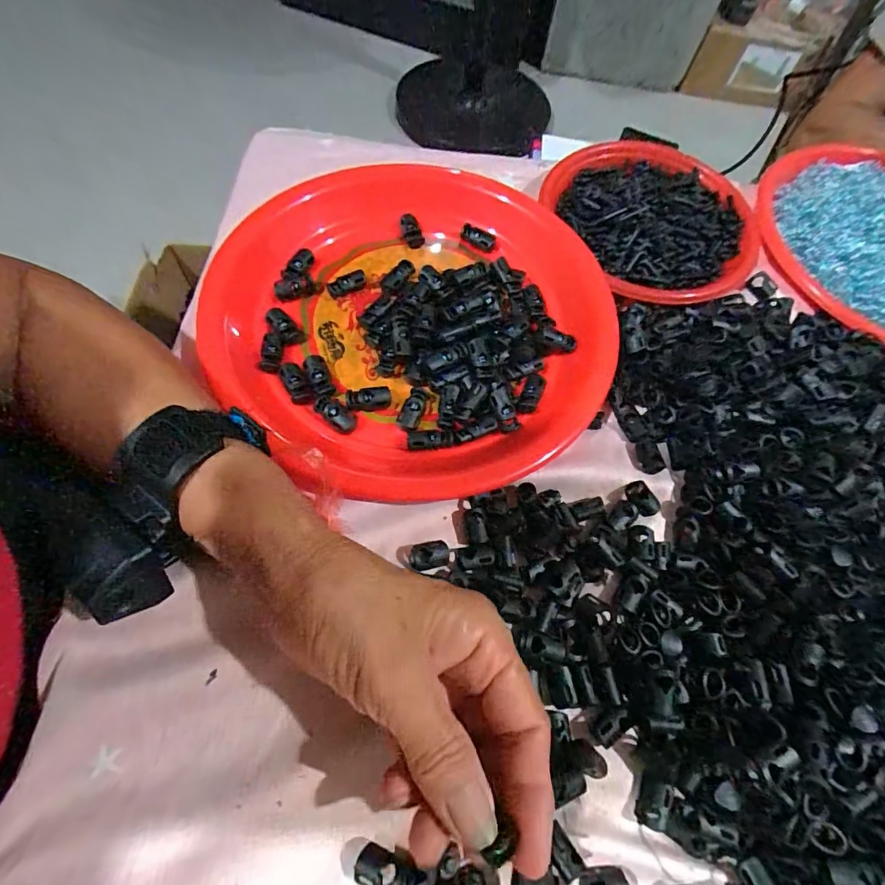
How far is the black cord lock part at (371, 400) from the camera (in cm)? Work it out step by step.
Edge pixels: (345, 402), (391, 397)
Physical size ≈ 2.8 cm
Apparent size = √((391 - 345)² + (402 - 397)²) = 46 px
Focal length ≈ 470 px
Distance from the camera = focal length × physical size / apparent size = 470 × 2.8 / 46 = 28.6 cm
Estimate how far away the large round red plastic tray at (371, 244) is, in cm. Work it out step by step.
Edge pixels: (193, 336), (620, 336)
Physical size ≈ 28.2 cm
Apparent size = 620 - 193 = 427 px
Distance from the camera = focal length × physical size / apparent size = 470 × 28.2 / 427 = 31.0 cm
